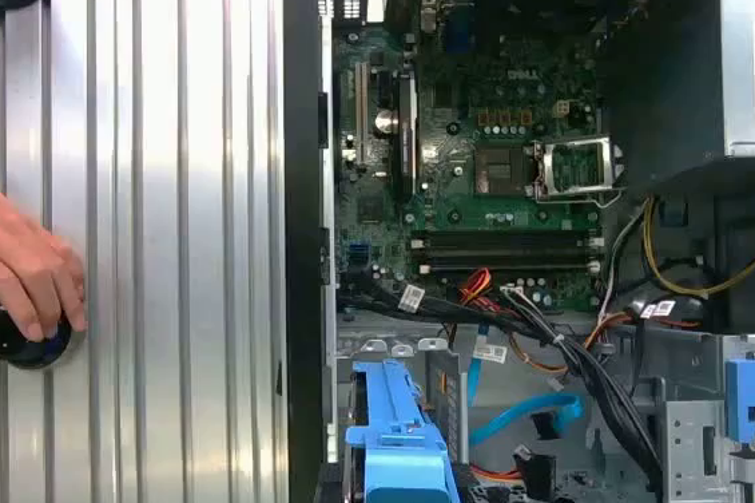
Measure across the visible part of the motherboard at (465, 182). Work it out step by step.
Physical size ~ 20.6 cm
Opposite edges: (457, 282), (478, 44)
Apparent size = sqrt((478 - 457)**2 + (282 - 44)**2) = 239 px
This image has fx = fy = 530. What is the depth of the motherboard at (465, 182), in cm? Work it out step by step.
Depth = focal length * physical size / apparent size = 530 * 20.6 / 239 = 45.7 cm
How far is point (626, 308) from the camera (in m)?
0.43
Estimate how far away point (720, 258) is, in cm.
45.6
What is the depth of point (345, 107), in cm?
44.3
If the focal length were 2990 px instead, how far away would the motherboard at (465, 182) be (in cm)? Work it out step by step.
Depth = focal length * physical size / apparent size = 2990 * 20.6 / 239 = 257.7 cm
